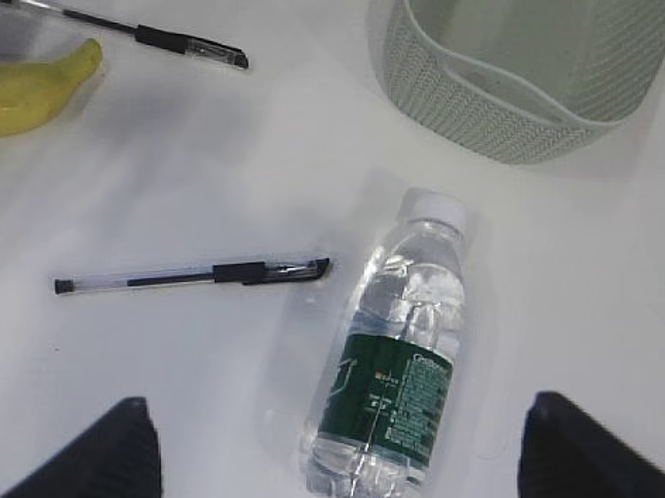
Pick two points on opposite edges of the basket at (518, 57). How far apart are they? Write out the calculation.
Actual span ≈ 16.0 cm
Opposite edges: (383, 60), (662, 60)
Span in pixels = 662 - 383 = 279 px
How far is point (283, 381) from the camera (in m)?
0.389
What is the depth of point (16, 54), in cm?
40.7
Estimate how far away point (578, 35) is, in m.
0.500
